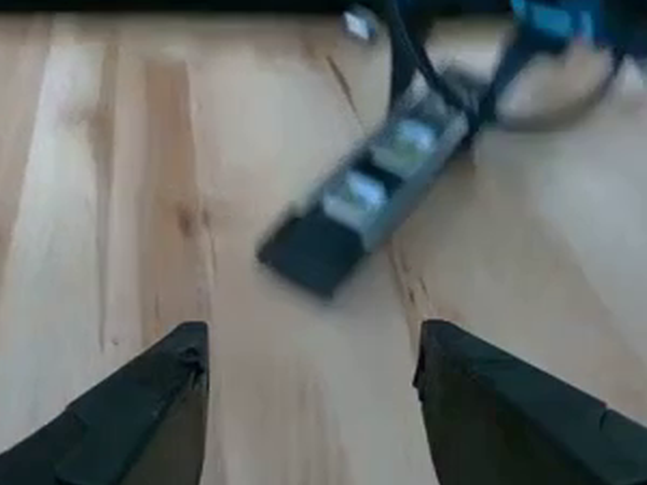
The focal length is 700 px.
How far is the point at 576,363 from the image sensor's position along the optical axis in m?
0.298

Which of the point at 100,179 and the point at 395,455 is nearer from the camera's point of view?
the point at 395,455

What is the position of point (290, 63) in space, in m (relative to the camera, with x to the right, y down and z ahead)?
(-0.023, -0.118, 0.457)

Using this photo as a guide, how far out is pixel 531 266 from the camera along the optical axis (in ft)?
1.114

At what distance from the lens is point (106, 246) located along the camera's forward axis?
1.020 feet

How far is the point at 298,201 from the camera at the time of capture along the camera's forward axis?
35.3cm

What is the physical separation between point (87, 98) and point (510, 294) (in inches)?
10.15

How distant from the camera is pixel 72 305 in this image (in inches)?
11.12

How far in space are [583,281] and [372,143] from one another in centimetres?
11.8

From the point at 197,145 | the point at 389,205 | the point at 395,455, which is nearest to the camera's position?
the point at 395,455

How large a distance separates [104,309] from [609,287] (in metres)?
0.228

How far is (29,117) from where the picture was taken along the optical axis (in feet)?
1.234

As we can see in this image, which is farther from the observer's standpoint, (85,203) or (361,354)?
(85,203)

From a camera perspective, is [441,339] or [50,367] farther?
[50,367]

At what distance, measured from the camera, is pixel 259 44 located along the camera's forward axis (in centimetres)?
47.0

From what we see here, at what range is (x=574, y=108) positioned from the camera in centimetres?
45.6

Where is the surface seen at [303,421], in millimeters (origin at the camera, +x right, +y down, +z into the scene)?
(-8, 66, 258)

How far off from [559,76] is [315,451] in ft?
1.123

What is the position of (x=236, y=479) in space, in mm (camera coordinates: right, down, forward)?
(-30, 81, 237)

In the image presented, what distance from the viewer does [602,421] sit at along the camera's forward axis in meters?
0.075

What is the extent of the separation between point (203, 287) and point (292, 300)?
0.039m

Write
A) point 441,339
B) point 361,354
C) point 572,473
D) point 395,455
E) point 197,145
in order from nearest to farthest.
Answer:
point 572,473, point 441,339, point 395,455, point 361,354, point 197,145

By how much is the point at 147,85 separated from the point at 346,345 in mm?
221
